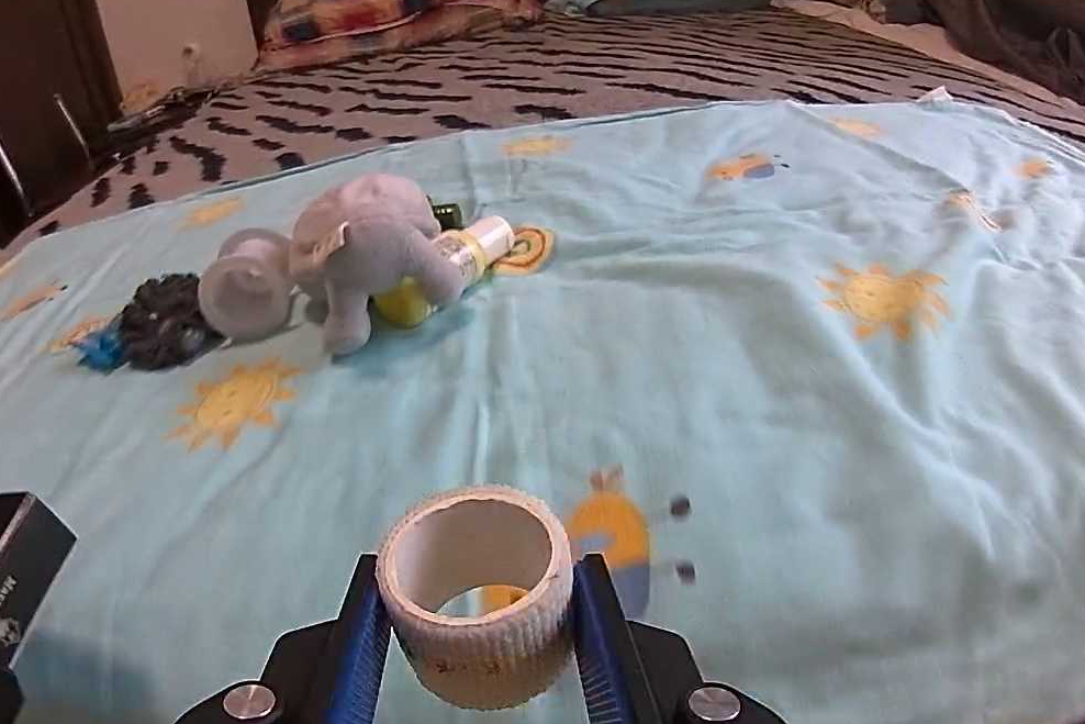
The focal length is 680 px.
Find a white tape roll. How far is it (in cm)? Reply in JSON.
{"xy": [466, 539], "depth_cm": 12.1}
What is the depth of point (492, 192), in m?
0.435
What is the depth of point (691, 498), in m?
0.188
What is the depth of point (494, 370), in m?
0.265
